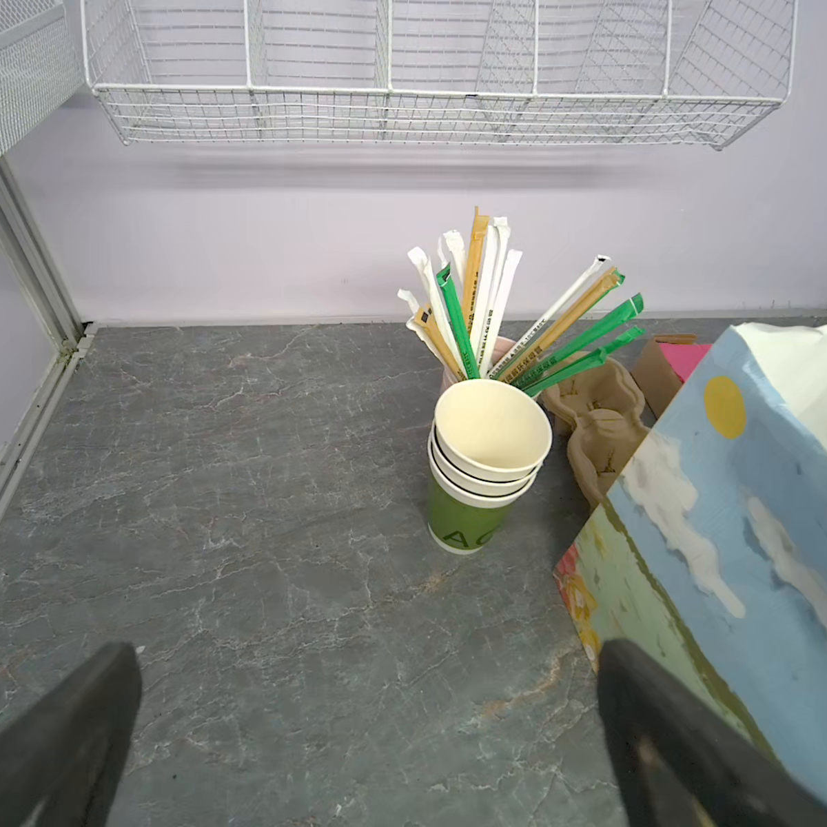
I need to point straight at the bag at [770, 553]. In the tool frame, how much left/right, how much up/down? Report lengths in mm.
Right: 193 millimeters, down: 65 millimeters
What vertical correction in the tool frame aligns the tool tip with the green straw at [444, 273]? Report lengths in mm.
Up: 18 millimeters
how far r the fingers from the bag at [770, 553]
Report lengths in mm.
228 millimeters
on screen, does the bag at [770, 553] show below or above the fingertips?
Above
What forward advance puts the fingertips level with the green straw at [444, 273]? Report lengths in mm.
279 millimeters
